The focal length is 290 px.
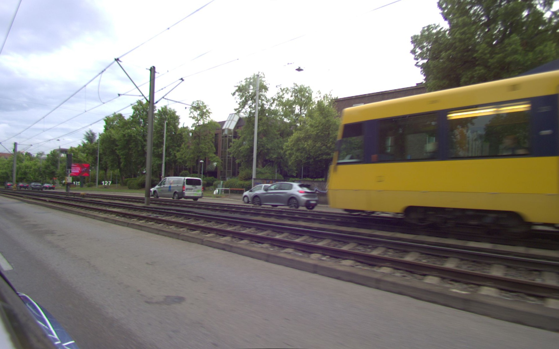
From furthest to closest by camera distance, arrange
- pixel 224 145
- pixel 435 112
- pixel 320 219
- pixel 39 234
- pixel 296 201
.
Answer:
pixel 224 145 → pixel 296 201 → pixel 320 219 → pixel 39 234 → pixel 435 112

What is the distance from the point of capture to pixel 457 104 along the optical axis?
265 inches

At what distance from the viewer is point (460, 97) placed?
22.1 ft

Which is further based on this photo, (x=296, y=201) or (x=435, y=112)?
(x=296, y=201)

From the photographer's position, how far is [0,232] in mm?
8875

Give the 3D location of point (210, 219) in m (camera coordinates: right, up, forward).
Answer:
(-2.55, -1.77, 11.40)

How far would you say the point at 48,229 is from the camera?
9.35 meters

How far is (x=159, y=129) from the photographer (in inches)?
1826

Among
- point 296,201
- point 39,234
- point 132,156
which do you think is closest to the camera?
point 39,234

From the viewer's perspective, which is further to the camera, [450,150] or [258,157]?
[258,157]

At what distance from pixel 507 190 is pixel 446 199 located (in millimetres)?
1137

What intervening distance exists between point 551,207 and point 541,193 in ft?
0.96

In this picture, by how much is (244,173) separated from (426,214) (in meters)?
34.3

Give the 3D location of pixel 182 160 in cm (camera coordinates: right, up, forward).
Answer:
(-1498, 197, 4702)

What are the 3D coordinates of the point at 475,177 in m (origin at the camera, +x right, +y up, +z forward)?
(4.44, -0.09, 6.43)

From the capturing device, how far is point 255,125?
35877mm

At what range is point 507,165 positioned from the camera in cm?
607

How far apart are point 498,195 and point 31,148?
2330 inches

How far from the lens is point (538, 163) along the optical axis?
5.77 m

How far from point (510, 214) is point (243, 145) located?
31279 mm

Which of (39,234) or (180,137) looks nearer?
(39,234)

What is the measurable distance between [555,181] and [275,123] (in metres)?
34.0

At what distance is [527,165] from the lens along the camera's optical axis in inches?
231
